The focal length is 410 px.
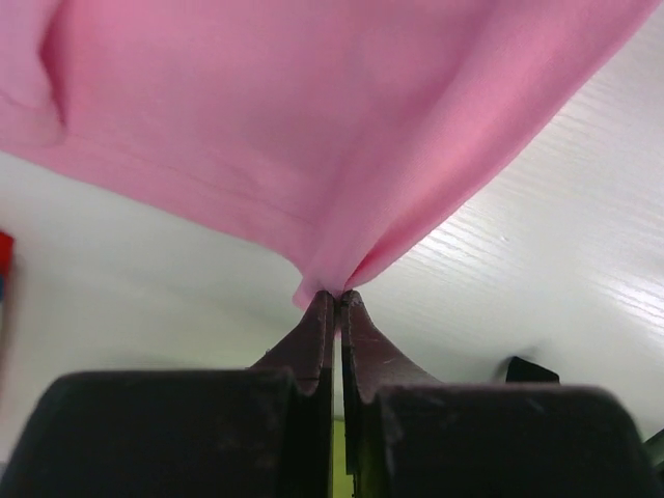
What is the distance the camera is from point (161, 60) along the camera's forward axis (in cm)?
15.8

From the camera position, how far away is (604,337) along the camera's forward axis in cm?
21.7

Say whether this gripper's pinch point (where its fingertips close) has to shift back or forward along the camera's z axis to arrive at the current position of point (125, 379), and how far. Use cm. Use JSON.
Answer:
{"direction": "back", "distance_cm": 11.5}

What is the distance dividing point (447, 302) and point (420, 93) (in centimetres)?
10.9

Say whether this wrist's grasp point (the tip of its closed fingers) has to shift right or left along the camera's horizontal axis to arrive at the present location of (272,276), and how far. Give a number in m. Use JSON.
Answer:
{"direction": "left", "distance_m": 0.036}

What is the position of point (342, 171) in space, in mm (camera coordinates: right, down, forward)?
(2, -34, 175)

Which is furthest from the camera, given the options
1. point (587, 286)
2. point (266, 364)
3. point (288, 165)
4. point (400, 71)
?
point (587, 286)

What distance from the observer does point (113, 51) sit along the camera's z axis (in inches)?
6.23

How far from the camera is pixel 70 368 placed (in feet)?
0.896

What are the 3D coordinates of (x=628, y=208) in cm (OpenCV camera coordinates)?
(13.0, -1.9, 17.9)

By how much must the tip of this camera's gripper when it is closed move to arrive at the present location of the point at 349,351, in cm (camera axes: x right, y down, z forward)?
(0.2, 0.3, -6.0)

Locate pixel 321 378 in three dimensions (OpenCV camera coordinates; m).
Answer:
(-0.003, 0.023, 0.072)

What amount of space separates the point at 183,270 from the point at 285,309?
2.37 inches

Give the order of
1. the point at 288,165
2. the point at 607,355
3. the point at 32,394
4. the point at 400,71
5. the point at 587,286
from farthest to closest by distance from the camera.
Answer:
the point at 32,394 → the point at 607,355 → the point at 587,286 → the point at 288,165 → the point at 400,71

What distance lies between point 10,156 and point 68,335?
0.387ft

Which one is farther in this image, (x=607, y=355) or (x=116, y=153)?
(x=607, y=355)

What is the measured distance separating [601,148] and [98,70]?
21.0cm

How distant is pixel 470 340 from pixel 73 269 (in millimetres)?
229

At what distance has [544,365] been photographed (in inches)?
9.11

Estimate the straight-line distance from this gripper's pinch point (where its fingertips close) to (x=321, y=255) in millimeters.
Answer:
38

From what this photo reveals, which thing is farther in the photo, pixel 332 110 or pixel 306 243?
pixel 306 243

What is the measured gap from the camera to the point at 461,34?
0.478ft

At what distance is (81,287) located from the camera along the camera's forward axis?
0.235 m

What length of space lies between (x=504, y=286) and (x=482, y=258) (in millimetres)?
21

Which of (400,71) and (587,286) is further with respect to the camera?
(587,286)

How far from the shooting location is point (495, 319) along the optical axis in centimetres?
21.8

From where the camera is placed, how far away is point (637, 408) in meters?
0.241
